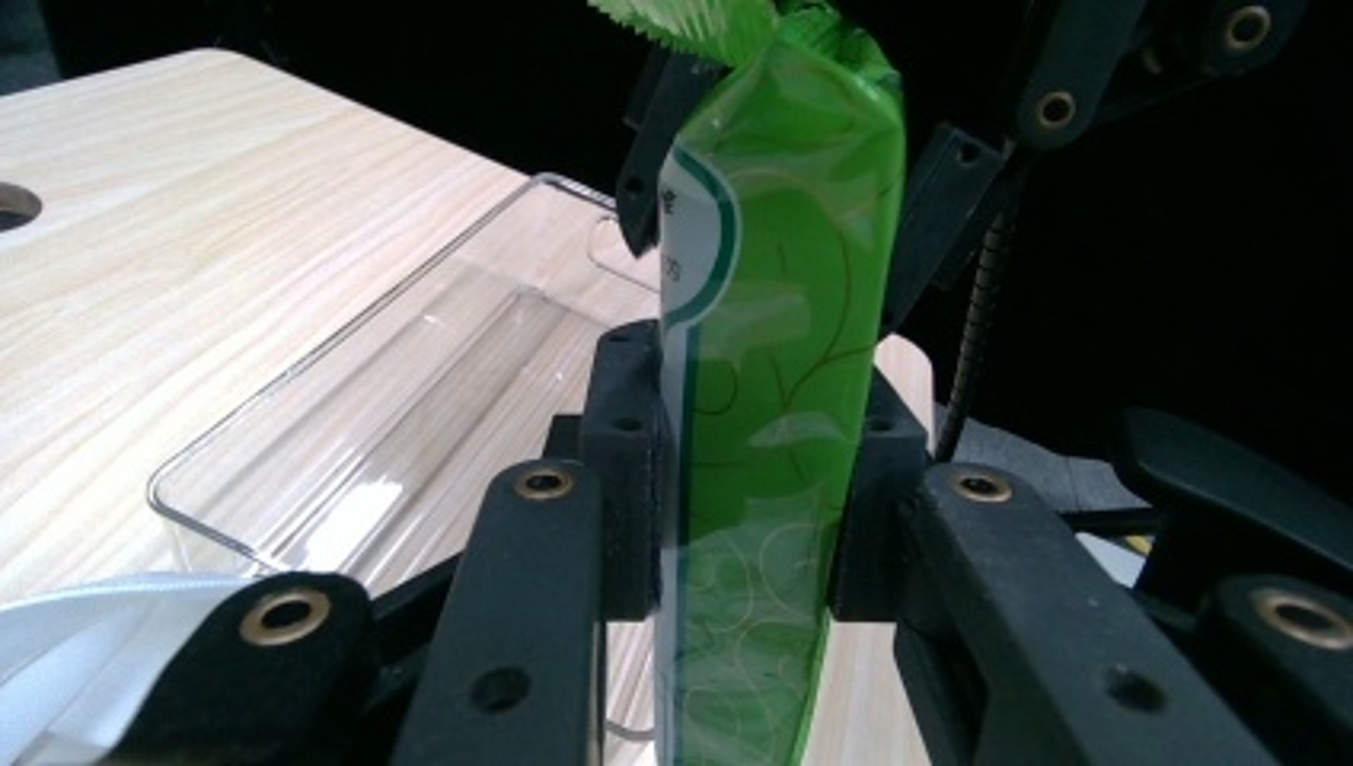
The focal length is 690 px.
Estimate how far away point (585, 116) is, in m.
1.05
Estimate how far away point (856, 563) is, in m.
0.09
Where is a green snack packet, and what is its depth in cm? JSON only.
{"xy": [783, 170], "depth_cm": 6.6}
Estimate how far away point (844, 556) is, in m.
0.09
